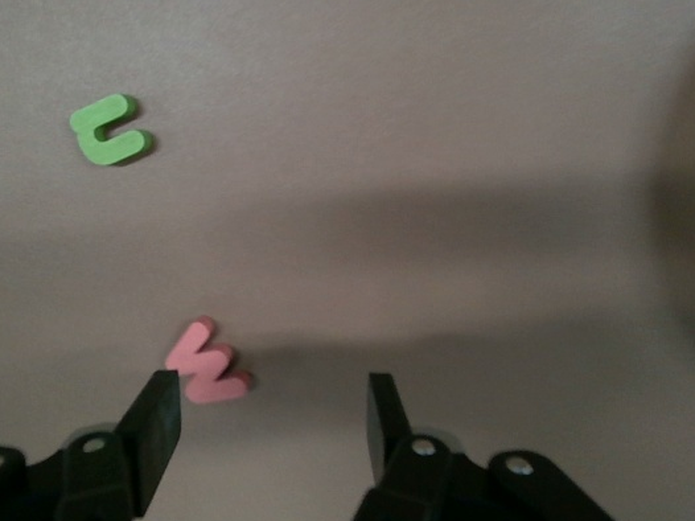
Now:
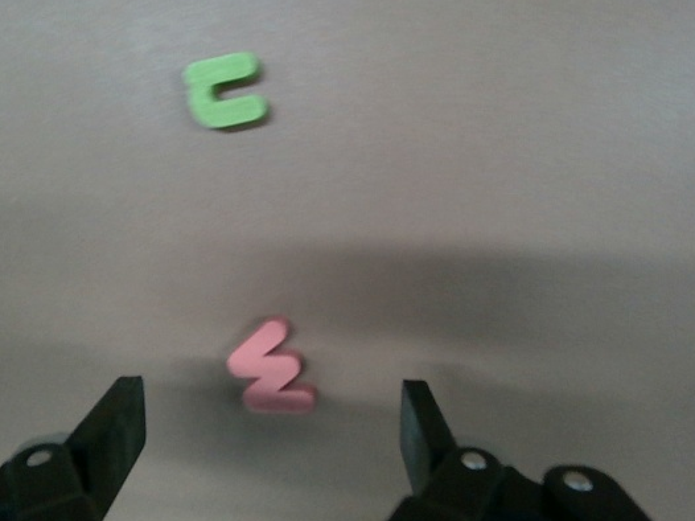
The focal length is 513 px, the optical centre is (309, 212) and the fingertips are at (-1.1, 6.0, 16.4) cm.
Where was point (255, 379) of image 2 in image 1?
[192, 375]
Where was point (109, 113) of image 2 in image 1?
[16, 168]
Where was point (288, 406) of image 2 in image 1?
[226, 393]
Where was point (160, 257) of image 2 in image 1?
[91, 283]
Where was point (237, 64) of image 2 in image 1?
[113, 105]
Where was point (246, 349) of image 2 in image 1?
[179, 351]
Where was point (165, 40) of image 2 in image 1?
[48, 94]
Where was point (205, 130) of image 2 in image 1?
[101, 167]
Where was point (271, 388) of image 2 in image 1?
[208, 380]
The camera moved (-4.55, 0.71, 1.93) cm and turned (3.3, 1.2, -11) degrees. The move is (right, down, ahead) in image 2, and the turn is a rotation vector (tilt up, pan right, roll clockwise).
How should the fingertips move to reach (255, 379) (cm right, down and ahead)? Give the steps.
Same point in image 1: (192, 375)
Lens distortion: small
Corrected for the turn = (192, 375) rotated by (-3.3, -1.2, 11) degrees = (146, 382)
Parallax in x = 146 - 255 = -109 px
Pixels from centre = 146 - 309 = -163 px
Depth = (focal length * move right - pixels from centre * move ahead) / parallax = (513 * (-4.55) - (-163) * 1.93) / (-109) = (-2334.15 - (-314.59)) / (-109) = -2019.56 / (-109) = 18.5 cm
Right of the camera = (x - centre x) * depth / focal length = (255 - 309) * 18.5 / 513 = -1.9 cm
Down from the camera = (y - centre y) * depth / focal length = (379 - 212) * 18.5 / 513 = 6.0 cm
Offset = (right, down, depth) - fingertips = (-1.9, 6.0, 18.5) - (-1.1, 6.0, 16.4) = (-0.8, 0.0, 2.1) cm
Between the fingers? no
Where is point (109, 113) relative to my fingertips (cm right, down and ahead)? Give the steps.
Same point in image 1: (16, 168)
Lens distortion: small
Corrected for the turn = (16, 168) rotated by (-3.3, -1.2, 11) degrees = (15, 141)
Parallax in x = 15 - 109 = -94 px
Pixels from centre = 15 - 309 = -294 px
Depth = (focal length * move right - pixels from centre * move ahead) / parallax = (513 * (-4.55) - (-294) * 1.93) / (-94) = (-2334.15 - (-567.42)) / (-94) = -1766.73 / (-94) = 18.8 cm
Right of the camera = (x - centre x) * depth / focal length = (109 - 309) * 18.8 / 513 = -7.3 cm
Down from the camera = (y - centre y) * depth / focal length = (113 - 212) * 18.8 / 513 = -3.6 cm
Offset = (right, down, depth) - fingertips = (-7.3, -3.6, 18.8) - (-1.1, 6.0, 16.4) = (-6.2, -9.6, 2.4) cm
Between the fingers? no
